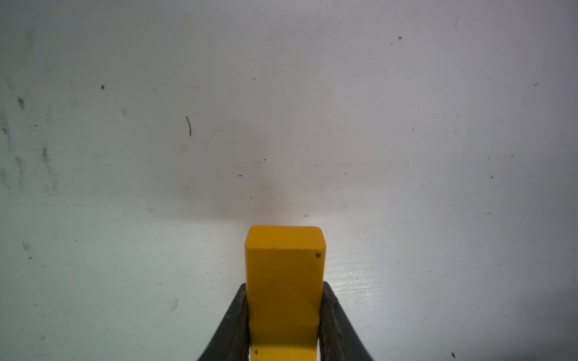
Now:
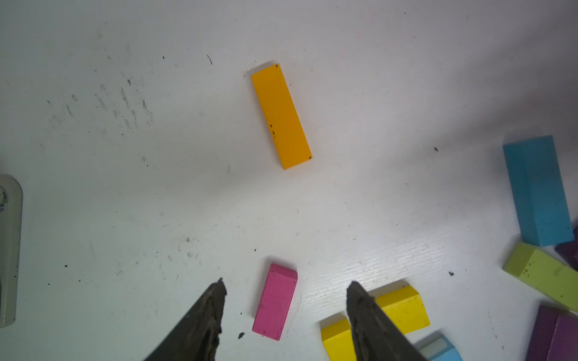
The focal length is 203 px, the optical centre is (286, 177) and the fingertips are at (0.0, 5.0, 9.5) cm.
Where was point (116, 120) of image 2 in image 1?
out of view
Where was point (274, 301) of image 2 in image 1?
out of view
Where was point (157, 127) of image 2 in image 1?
[62, 203]
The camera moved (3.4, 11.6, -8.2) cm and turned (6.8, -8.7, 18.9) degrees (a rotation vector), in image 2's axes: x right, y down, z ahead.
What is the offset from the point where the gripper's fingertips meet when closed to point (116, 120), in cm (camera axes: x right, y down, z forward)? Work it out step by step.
Match in image 1: out of view, so can't triangulate
Estimated depth ~ 21.6 cm
Right of the camera ~ -18.1 cm
Down from the camera ~ -5.7 cm
From the fingertips = (right, down, depth) - fingertips = (-18.1, -5.7, 21.6) - (0.0, 5.0, 9.5) = (-18.1, -10.7, 12.1) cm
Would closing now pinch that exact spot? no
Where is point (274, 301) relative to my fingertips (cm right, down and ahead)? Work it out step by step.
Match in image 1: out of view, so can't triangulate
Estimated depth ~ 19.5 cm
Right of the camera ~ -1.1 cm
Down from the camera ~ 11.2 cm
From the fingertips = (right, down, depth) - fingertips = (-1.1, 11.2, 19.5) - (0.0, 5.0, 9.5) = (-1.1, 6.2, 10.0) cm
Would closing now pinch that exact spot? no
